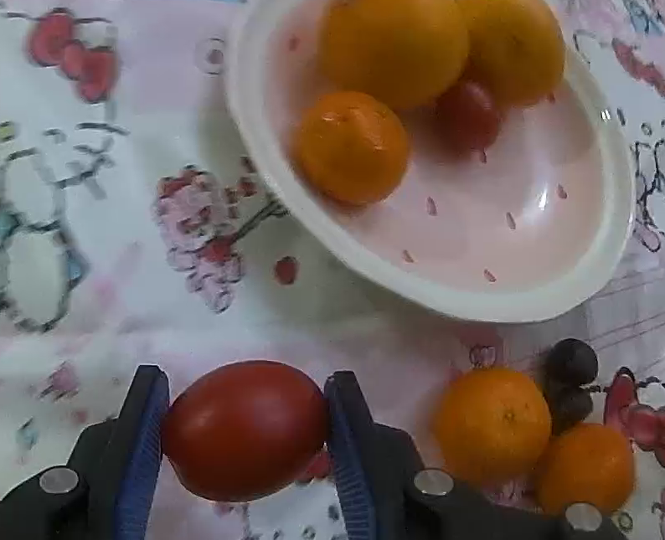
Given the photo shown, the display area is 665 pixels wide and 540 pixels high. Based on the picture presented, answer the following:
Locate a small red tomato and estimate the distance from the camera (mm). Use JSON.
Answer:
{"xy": [469, 115], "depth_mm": 215}

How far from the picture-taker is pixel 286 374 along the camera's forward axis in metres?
0.115

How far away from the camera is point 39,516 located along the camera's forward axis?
0.063 m

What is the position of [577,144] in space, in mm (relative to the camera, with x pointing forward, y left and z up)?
(243, -130, 63)

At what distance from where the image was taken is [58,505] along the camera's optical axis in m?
0.066

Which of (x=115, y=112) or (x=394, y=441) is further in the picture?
(x=115, y=112)

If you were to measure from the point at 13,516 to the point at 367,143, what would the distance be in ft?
0.516

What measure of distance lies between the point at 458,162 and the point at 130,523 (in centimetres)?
20.3

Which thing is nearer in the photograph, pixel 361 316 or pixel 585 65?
pixel 361 316

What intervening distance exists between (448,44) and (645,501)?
221 mm

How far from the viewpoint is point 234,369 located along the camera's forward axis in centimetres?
11.3

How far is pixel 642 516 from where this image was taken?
189mm

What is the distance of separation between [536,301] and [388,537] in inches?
5.45

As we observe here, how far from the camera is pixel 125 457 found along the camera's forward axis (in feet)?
0.269

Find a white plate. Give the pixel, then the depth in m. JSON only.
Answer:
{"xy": [588, 275], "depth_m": 0.200}

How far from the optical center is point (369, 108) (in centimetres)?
18.4

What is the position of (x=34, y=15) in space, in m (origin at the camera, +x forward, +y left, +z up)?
(0.168, 0.119, 0.106)

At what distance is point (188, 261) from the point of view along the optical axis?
0.584 ft

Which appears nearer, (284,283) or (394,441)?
(394,441)

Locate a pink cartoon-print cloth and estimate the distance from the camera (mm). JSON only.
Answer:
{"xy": [40, 136], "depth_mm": 158}
